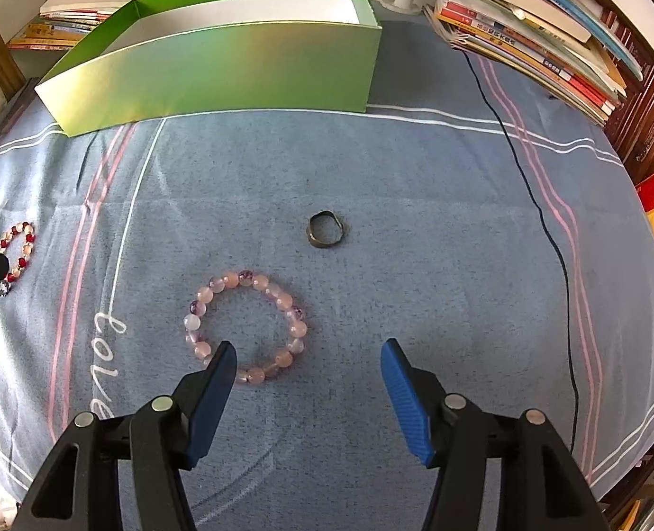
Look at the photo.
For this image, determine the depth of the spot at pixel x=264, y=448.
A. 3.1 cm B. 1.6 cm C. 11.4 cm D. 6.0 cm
C. 11.4 cm
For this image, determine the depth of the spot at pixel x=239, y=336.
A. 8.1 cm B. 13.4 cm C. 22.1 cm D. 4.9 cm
B. 13.4 cm
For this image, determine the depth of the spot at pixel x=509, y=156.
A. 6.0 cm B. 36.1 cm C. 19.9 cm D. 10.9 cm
C. 19.9 cm
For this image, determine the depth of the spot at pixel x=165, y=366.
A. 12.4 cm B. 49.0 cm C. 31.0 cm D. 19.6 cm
A. 12.4 cm
